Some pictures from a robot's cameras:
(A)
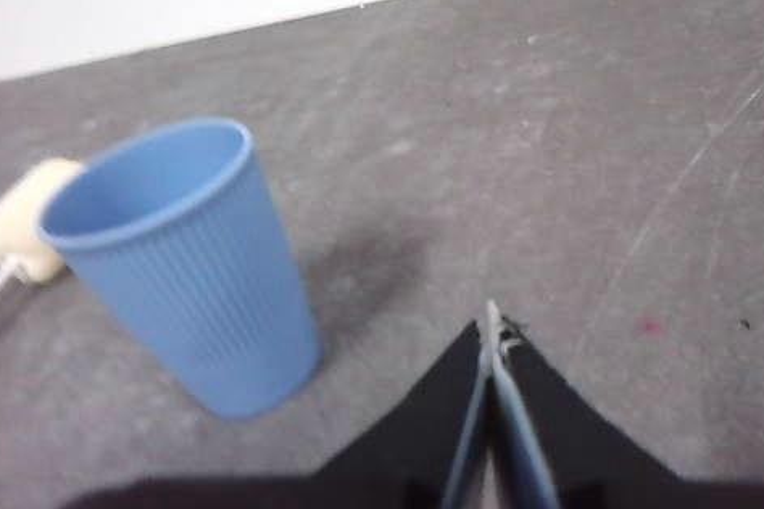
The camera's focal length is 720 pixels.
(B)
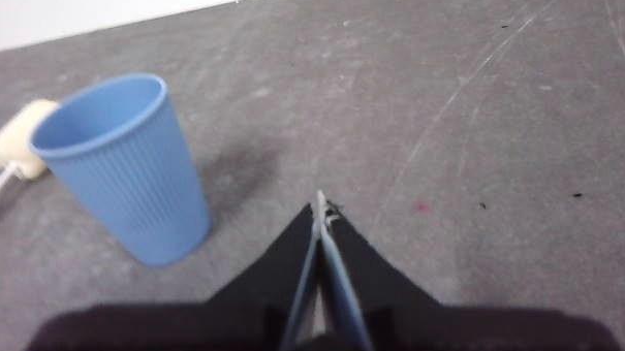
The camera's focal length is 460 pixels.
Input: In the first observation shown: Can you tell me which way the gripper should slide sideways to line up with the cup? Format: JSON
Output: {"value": "left"}
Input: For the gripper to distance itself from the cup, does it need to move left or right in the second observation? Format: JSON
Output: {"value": "right"}
